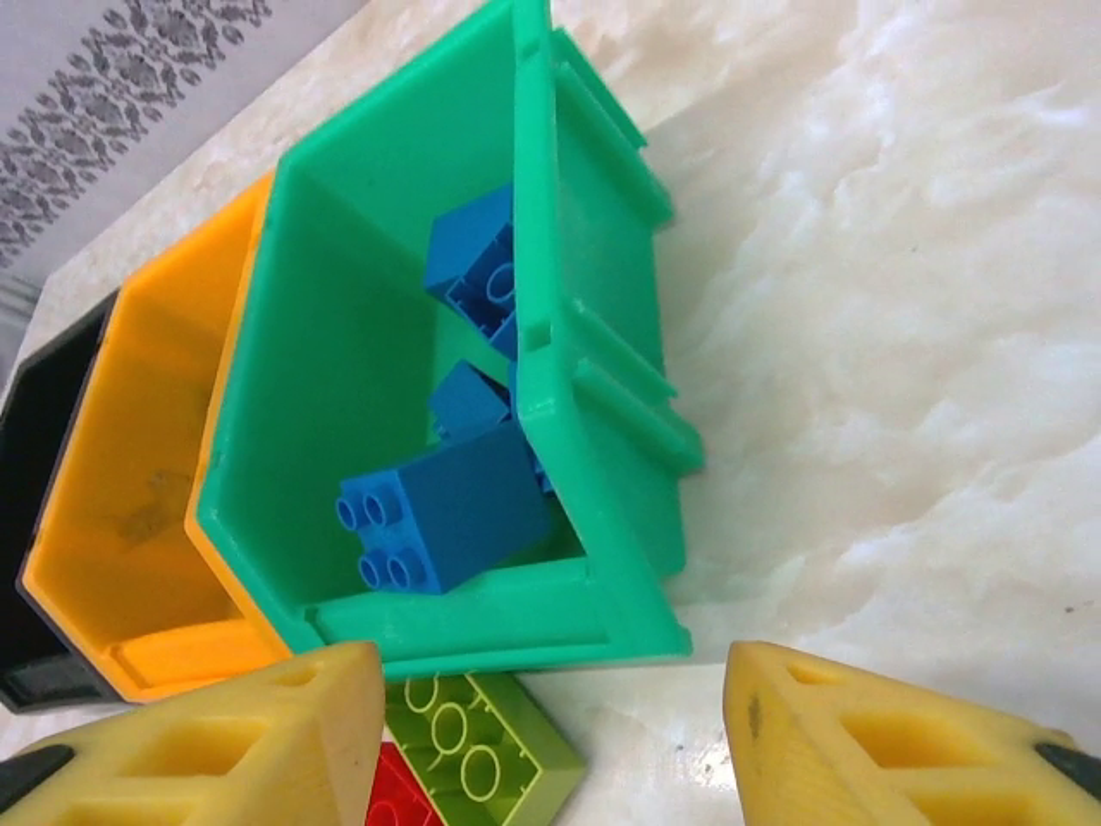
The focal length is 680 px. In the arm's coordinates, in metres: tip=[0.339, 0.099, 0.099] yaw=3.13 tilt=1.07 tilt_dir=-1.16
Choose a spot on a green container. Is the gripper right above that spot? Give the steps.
Green container: at (346, 348)
Going straight down, the gripper lands at: (783, 712)
Offset right in the picture ≈ -0.117 m
Offset up in the picture ≈ 0.122 m
Picture right, in the arm's axes = (cos(yaw), sin(yaw)) = (cos(3.13), sin(3.13)) = (-1.000, 0.012)
Picture up, in the arm's axes = (-sin(yaw), cos(yaw)) = (-0.012, -1.000)
Move = offset right × picture right + offset up × picture up = -0.117 × (-1.000, 0.012) + 0.122 × (-0.012, -1.000) = (0.116, -0.123) m
New position = tip + move = (0.339, 0.099) + (0.116, -0.123) = (0.455, -0.024) m
Distance to move = √(0.116² + (-0.123)²) = 0.169 m
Lined up (within 0.02 m)? 0.169 ≥ 0.02, so no
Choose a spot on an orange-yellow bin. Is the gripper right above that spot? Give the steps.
Orange-yellow bin: at (155, 610)
Going straight down, the gripper lands at: (783, 712)
Offset right in the picture ≈ -0.241 m
Offset up in the picture ≈ 0.048 m
Picture right, in the arm's axes = (cos(yaw), sin(yaw)) = (cos(3.13), sin(3.13)) = (-1.000, 0.012)
Picture up, in the arm's axes = (-sin(yaw), cos(yaw)) = (-0.012, -1.000)
Move = offset right × picture right + offset up × picture up = -0.241 × (-1.000, 0.012) + 0.048 × (-0.012, -1.000) = (0.240, -0.051) m
New position = tip + move = (0.339, 0.099) + (0.240, -0.051) = (0.579, 0.048) m
Distance to move = √(0.240² + (-0.051)²) = 0.245 m
Lined up (within 0.02 m)? 0.245 ≥ 0.02, so no
